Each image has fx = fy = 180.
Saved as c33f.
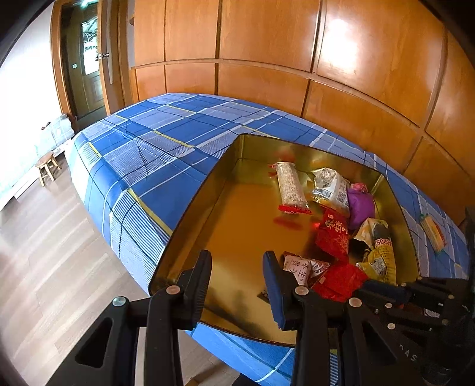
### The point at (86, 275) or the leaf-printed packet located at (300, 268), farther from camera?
the point at (86, 275)

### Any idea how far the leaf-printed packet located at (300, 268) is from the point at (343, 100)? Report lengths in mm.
520 millimetres

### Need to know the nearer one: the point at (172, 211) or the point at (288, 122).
the point at (172, 211)

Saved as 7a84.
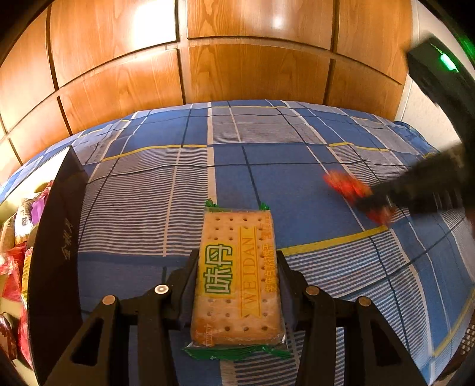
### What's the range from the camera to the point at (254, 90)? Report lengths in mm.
384 millimetres

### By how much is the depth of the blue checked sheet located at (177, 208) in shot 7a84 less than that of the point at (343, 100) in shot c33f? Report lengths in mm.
255 millimetres

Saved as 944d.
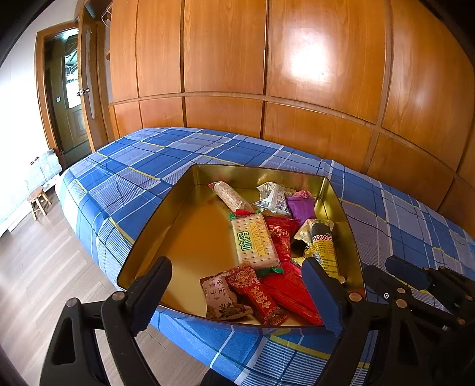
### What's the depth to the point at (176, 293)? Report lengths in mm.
204 millimetres

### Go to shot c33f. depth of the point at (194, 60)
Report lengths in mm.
598 millimetres

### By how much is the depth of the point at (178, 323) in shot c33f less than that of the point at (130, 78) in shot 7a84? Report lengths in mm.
239 millimetres

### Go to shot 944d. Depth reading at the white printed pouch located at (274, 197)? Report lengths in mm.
297 millimetres

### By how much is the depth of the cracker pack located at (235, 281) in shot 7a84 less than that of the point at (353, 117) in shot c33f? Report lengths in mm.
328 millimetres

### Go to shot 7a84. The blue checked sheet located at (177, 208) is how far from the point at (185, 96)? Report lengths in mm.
359 millimetres

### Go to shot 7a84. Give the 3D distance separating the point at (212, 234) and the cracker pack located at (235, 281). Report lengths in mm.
34 millimetres

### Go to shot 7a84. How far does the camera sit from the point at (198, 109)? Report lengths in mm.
320 millimetres

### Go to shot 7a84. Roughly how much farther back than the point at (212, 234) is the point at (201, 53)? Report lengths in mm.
185 millimetres

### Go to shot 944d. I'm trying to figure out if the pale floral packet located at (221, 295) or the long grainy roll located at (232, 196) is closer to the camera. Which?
the pale floral packet

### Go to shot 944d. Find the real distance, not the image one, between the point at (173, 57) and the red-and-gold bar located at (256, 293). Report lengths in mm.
890 millimetres

